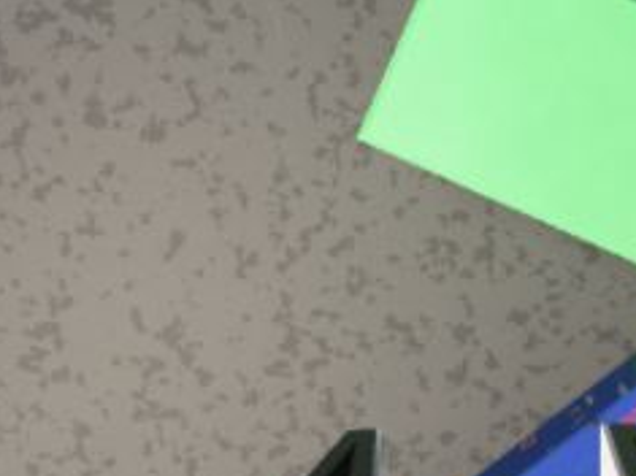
- the block at pixel 629,123 vs point 234,185 closest: block at pixel 629,123
- lens-to-point 147,20 distance (centimetres): 32.7
- point 558,320 z distance from camera (centimetres): 33.7
- point 437,260 depth value (centimetres): 33.7
